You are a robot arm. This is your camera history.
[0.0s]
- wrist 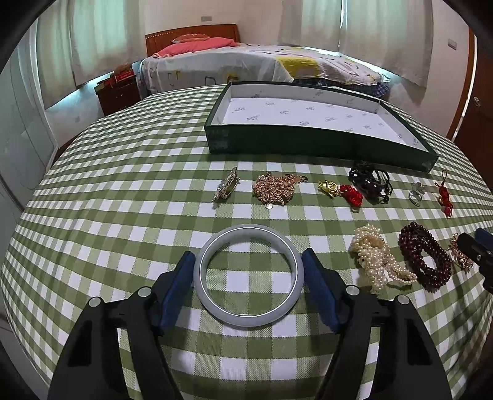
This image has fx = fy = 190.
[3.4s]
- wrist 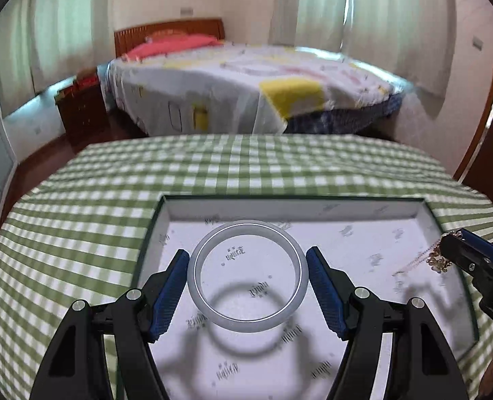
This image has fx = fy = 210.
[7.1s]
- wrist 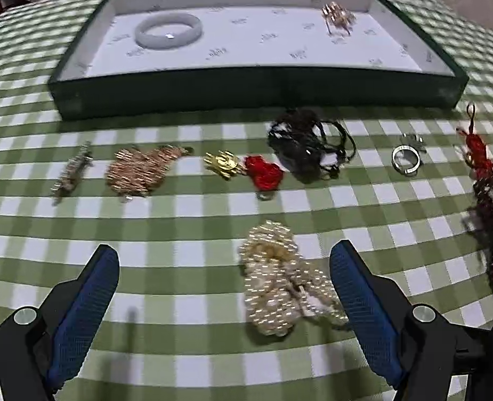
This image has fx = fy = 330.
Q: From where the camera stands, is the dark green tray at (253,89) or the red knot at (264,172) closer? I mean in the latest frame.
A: The red knot sits closer.
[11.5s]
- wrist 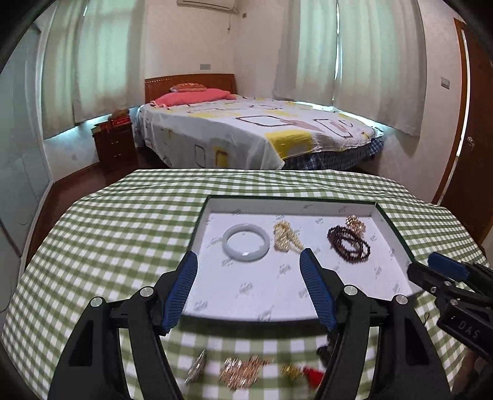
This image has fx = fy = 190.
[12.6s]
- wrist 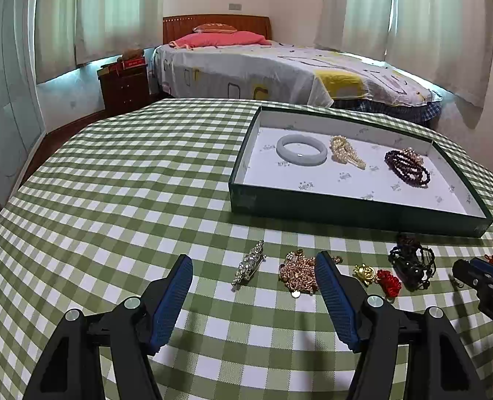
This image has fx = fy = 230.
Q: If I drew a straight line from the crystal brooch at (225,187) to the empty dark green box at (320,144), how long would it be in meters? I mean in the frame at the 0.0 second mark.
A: Somewhere around 0.112 meters.
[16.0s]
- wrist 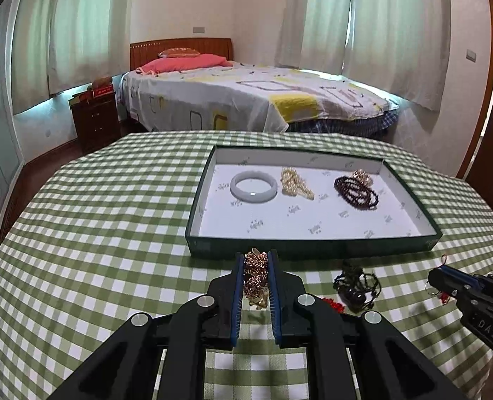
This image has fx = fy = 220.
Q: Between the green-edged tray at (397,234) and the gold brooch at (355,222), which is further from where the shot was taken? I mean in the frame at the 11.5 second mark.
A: I'd go with the gold brooch.
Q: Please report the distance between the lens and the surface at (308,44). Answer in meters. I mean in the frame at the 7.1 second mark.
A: Approximately 0.290 meters.
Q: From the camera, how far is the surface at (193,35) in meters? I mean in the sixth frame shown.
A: Depth: 2.062 meters.
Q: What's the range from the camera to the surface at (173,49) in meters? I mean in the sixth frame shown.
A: About 1.787 meters from the camera.
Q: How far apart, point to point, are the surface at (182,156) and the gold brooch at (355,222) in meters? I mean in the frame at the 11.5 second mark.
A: 0.980 meters or so.
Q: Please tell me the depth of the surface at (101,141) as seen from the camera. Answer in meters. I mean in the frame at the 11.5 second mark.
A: The surface at (101,141) sits about 1.413 meters away.
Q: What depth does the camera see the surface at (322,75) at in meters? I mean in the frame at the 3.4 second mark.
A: Close to 0.629 meters.
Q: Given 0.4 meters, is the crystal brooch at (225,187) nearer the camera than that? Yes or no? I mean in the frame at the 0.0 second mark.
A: yes
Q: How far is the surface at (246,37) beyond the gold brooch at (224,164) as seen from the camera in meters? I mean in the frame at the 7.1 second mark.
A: About 0.103 meters further away.
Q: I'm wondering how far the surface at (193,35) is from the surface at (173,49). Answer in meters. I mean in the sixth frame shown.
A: That's roughly 0.544 meters.
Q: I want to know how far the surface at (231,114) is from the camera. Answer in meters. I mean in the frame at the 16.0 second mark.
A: 0.701 meters or so.
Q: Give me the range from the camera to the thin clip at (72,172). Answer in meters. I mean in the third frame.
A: Looks like 0.178 meters.
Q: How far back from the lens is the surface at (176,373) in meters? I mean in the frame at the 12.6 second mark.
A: Roughly 0.105 meters from the viewpoint.
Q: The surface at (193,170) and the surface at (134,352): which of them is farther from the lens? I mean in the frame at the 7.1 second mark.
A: The surface at (193,170) sits farther back.
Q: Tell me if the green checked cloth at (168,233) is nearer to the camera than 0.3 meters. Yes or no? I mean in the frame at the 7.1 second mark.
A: yes
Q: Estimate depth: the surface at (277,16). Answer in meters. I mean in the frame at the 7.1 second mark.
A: The depth is 0.329 meters.
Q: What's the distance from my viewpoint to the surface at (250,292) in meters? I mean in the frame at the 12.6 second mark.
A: It's 0.152 meters away.
